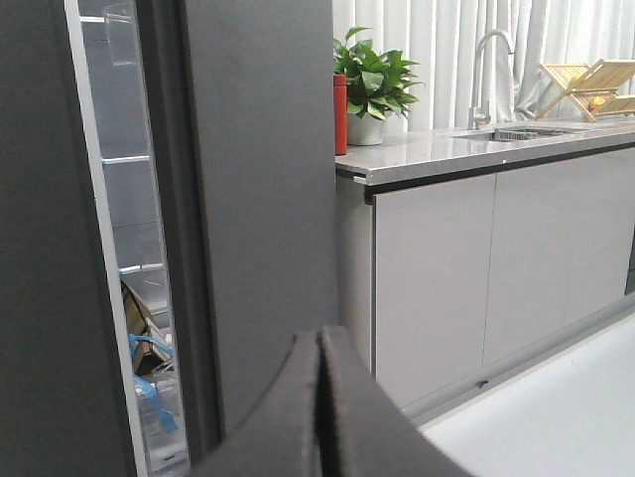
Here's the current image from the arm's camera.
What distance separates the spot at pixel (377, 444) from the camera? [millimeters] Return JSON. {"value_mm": 69}
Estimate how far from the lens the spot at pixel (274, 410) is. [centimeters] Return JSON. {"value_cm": 7.7}
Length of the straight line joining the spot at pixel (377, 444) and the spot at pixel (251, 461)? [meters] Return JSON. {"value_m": 0.018}
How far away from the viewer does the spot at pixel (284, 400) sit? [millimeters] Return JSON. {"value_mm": 80}
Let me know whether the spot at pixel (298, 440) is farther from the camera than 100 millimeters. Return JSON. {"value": false}
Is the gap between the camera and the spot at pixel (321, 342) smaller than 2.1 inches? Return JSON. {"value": false}
